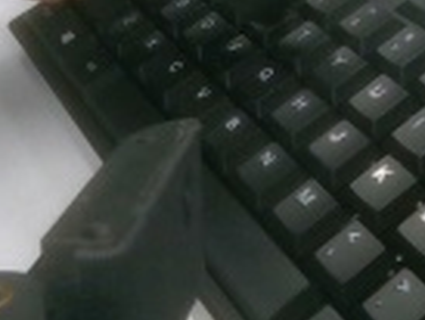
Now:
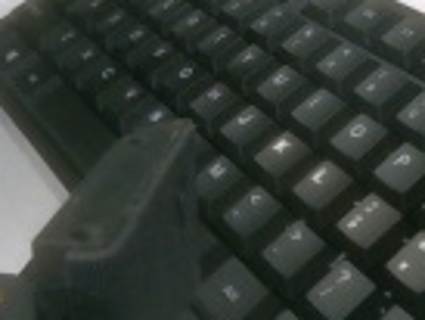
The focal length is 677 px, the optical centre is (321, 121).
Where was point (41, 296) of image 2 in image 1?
on the gripper
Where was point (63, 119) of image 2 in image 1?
[127, 116]
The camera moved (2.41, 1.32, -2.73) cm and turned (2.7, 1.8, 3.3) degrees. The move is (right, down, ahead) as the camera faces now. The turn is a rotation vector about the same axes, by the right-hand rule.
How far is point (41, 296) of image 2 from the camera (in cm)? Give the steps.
Same point in image 1: it moves with the camera, so can't triangulate
Estimated depth ≈ 6.8 cm
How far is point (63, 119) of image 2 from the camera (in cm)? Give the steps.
Same point in image 1: (127, 116)
Lens distortion: small
With the camera's turn undone = (127, 116) rotated by (-2.7, -1.8, -3.3) degrees = (104, 160)
Disparity in x = 104 - 63 = 41 px
Pixels from centre = 104 - 321 = -217 px
Depth = (focal length × move right - pixels from centre × move ahead) / disparity = (677 × 2.41 - (-217) × (-2.73)) / 41 = (1631.57 - 592.41) / 41 = 1039.16 / 41 = 25.3 cm
